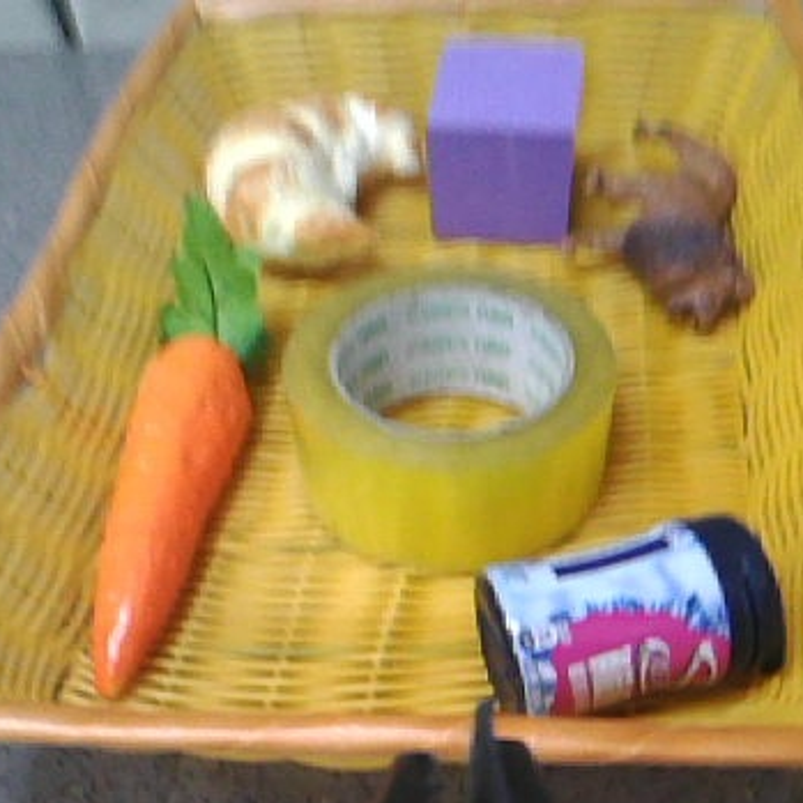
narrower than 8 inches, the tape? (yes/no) yes
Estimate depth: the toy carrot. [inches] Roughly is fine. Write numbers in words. fifteen inches
